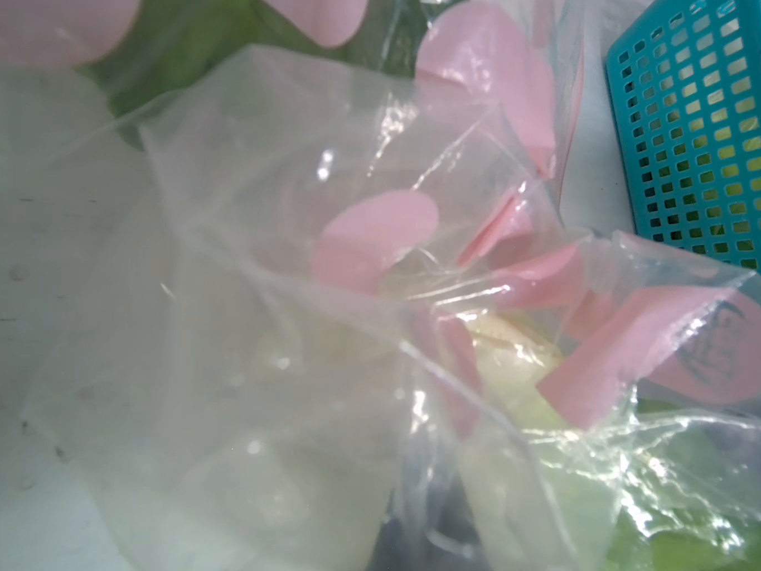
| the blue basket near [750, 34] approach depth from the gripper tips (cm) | 15.7 |
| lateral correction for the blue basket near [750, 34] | right |
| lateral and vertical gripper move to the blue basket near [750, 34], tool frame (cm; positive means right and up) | 16.6, 9.3 |
